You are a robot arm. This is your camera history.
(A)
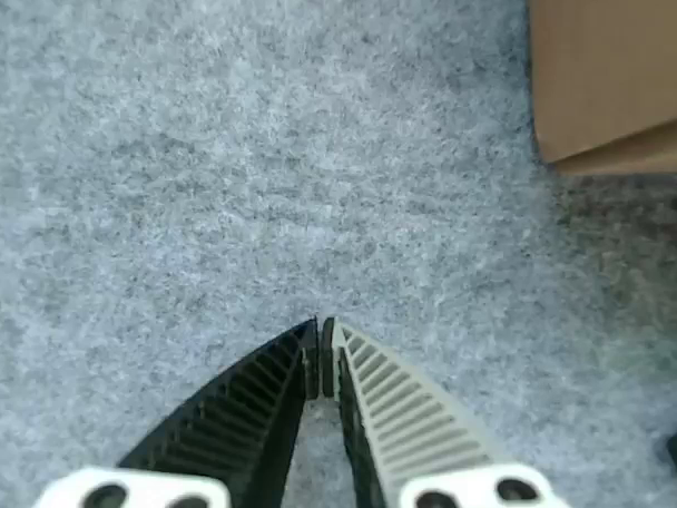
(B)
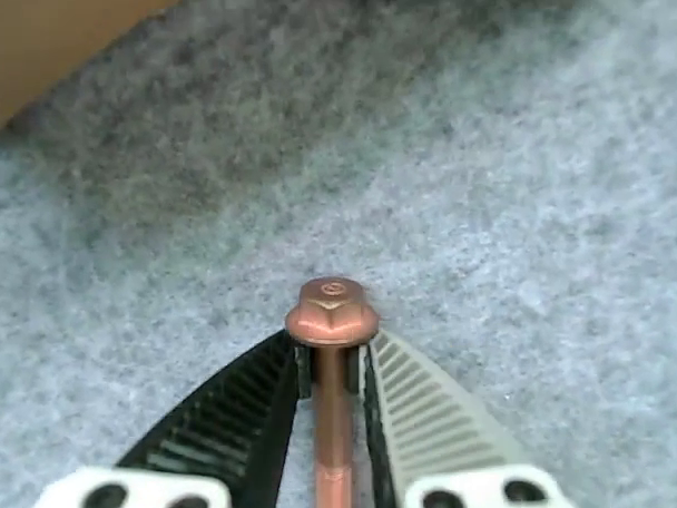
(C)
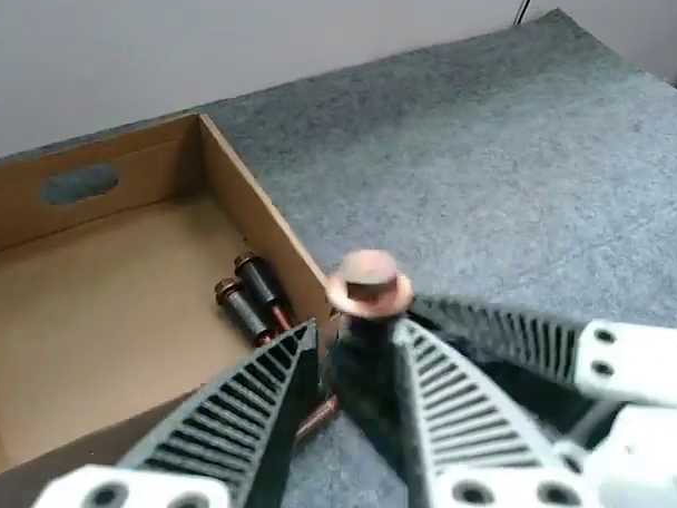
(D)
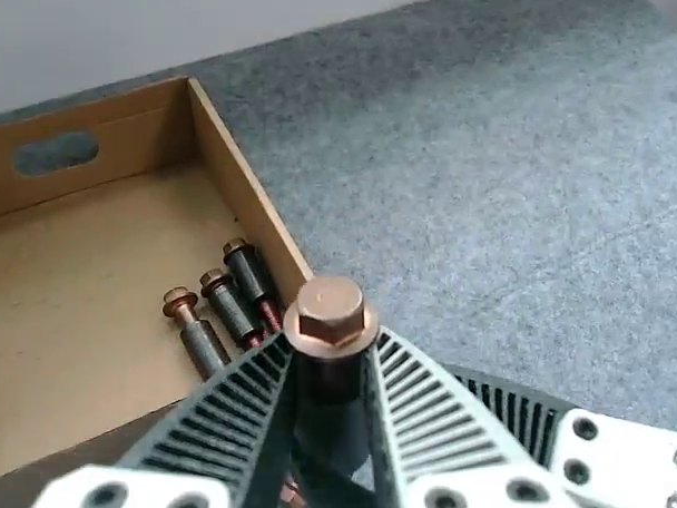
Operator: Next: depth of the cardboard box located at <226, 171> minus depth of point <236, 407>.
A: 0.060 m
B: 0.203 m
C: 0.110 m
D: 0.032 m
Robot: B
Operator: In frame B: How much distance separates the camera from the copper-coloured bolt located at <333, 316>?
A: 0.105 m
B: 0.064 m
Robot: A
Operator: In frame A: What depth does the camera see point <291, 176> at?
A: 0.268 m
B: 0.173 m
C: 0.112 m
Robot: C
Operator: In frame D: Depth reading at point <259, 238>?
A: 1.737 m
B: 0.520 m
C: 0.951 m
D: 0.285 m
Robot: D
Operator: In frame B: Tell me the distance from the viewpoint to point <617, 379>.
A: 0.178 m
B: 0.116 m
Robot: B
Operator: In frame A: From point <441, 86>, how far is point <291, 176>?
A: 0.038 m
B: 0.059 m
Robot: A
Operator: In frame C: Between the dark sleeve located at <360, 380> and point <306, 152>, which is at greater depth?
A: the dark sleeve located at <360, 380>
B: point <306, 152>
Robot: B
